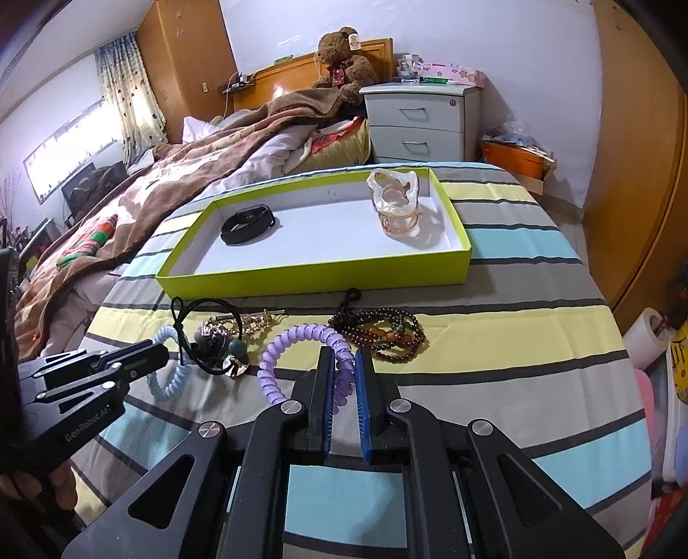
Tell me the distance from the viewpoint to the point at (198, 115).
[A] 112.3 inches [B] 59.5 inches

B

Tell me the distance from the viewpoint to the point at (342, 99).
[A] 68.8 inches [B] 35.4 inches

B

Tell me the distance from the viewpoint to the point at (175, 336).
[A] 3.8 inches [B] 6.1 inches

B

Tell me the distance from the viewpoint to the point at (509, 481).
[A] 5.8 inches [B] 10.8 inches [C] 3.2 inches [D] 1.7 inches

D

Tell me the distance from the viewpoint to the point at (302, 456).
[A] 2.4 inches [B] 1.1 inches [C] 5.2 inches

A

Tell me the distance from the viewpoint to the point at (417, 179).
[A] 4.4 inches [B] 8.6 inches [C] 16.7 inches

B

